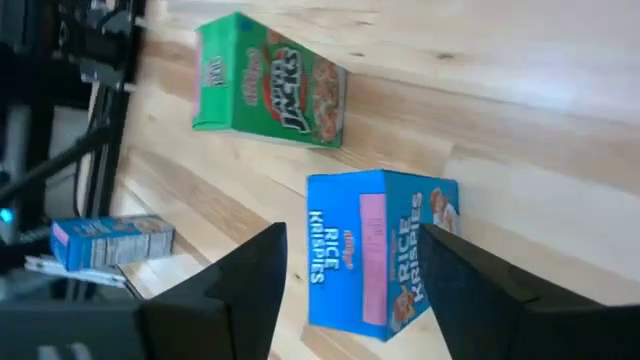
Prompt: Is the surface at (352,74) at less than 6in from the camera?
Response: no

Prompt: What's the distance from my viewpoint to the surface at (46,243)? Answer in a sentence.
Response: It's 21.8in away.

Prompt: How far from the camera would you say the surface at (449,265) is? Tell me briefly.
Response: Close to 3.2in.

Prompt: How far from the camera would you say the surface at (321,172) is? Tell me briefly.
Response: About 12.0in.

Prompt: Which is farther away in this picture, the surface at (278,72) or the surface at (287,169)? Answer in a sentence.
Response: The surface at (287,169) is deeper.

Prompt: How far do you reckon the surface at (153,172) is from the surface at (321,172)? Tell me briefly.
Response: Around 13.1in, point to point.

